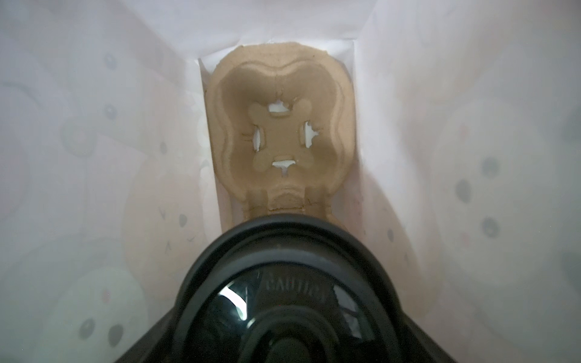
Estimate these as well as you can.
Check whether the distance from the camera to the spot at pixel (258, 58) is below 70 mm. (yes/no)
no

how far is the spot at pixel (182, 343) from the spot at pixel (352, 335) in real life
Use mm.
56 mm

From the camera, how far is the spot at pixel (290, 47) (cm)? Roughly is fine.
14 cm

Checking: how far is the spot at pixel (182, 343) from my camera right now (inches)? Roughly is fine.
3 in

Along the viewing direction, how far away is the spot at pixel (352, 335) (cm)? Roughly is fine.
7 cm

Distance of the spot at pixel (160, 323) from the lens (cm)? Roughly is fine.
7 cm

